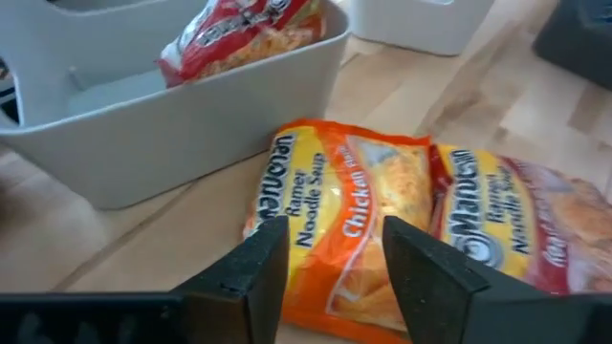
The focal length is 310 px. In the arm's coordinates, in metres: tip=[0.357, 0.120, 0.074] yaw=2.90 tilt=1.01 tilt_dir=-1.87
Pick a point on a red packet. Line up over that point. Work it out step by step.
Red packet: pixel (244, 24)
Going straight down, the gripper lands at: (324, 268)
Offset right in the image ≈ -0.046 m
Offset up in the image ≈ 0.117 m
Image right, in the arm's axes = (cos(yaw), sin(yaw)) = (cos(2.90), sin(2.90)) = (-0.971, 0.239)
Image up, in the arm's axes = (-sin(yaw), cos(yaw)) = (-0.239, -0.971)
Move = offset right · image right + offset up · image up = -0.046 · (-0.971, 0.239) + 0.117 · (-0.239, -0.971) = (0.017, -0.125) m
Target = tip + move = (0.357, 0.120) + (0.017, -0.125) = (0.374, -0.005) m
Distance to move = √(0.017² + (-0.125)²) = 0.126 m
Lined up before the move (within 0.02 m)? 0.126 ≥ 0.02, so no
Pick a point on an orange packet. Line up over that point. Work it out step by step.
Orange packet: pixel (349, 215)
Going straight down, the gripper lands at: (324, 268)
Offset right in the image ≈ 0.014 m
Offset up in the image ≈ 0.029 m
Image right, in the arm's axes = (cos(yaw), sin(yaw)) = (cos(2.90), sin(2.90)) = (-0.971, 0.239)
Image up, in the arm's axes = (-sin(yaw), cos(yaw)) = (-0.239, -0.971)
Move = offset right · image right + offset up · image up = 0.014 · (-0.971, 0.239) + 0.029 · (-0.239, -0.971) = (-0.021, -0.025) m
Target = tip + move = (0.357, 0.120) + (-0.021, -0.025) = (0.336, 0.095) m
Distance to move = √((-0.021)² + (-0.025)²) = 0.033 m
Lined up before the move (within 0.02 m)? 0.033 ≥ 0.02, so no
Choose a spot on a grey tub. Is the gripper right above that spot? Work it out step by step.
Grey tub: pixel (183, 115)
Going straight down, the gripper lands at: (324, 268)
Offset right in the image ≈ -0.072 m
Offset up in the image ≈ 0.067 m
Image right, in the arm's axes = (cos(yaw), sin(yaw)) = (cos(2.90), sin(2.90)) = (-0.971, 0.239)
Image up, in the arm's axes = (-sin(yaw), cos(yaw)) = (-0.239, -0.971)
Move = offset right · image right + offset up · image up = -0.072 · (-0.971, 0.239) + 0.067 · (-0.239, -0.971) = (0.054, -0.082) m
Target = tip + move = (0.357, 0.120) + (0.054, -0.082) = (0.411, 0.038) m
Distance to move = √(0.054² + (-0.082)²) = 0.098 m
Lined up (within 0.02 m)? 0.098 ≥ 0.02, so no
